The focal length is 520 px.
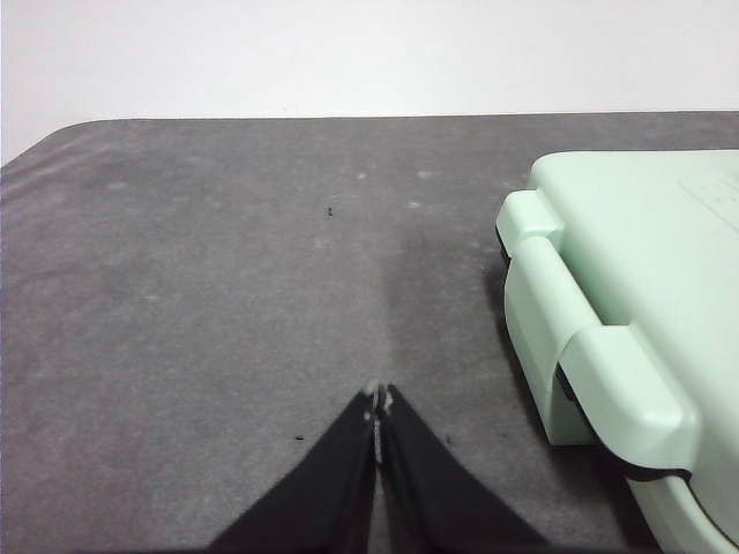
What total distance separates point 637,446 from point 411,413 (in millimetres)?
103

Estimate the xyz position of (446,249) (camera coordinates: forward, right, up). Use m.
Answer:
(0.399, 0.052, 0.021)

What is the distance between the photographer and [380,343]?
1.014ft

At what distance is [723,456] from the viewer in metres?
0.151

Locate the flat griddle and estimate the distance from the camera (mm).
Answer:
(624,300), 211 mm

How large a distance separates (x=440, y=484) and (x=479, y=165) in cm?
49.5

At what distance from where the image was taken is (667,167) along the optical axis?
0.309 metres

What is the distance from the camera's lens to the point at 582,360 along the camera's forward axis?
19.5cm

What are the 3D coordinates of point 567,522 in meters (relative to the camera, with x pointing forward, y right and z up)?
(0.216, 0.077, -0.100)

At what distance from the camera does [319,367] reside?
0.958ft

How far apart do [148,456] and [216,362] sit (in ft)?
0.211

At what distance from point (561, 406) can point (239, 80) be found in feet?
1.912

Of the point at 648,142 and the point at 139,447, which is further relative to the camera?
the point at 648,142

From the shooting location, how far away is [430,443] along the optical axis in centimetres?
9.2

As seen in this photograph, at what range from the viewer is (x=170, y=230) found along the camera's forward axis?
42.6 cm

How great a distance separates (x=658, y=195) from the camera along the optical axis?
27.6cm

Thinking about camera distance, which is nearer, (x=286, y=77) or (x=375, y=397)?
(x=375, y=397)

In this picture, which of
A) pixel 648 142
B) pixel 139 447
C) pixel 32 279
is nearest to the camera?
pixel 139 447
